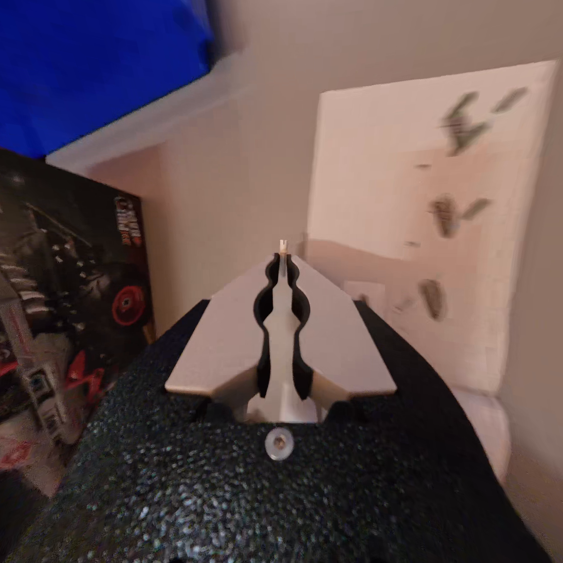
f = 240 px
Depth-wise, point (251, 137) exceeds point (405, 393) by 12 cm.
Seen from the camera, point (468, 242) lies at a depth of 15 cm.
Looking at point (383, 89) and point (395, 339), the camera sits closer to point (395, 339).
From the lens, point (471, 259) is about 15 cm away.
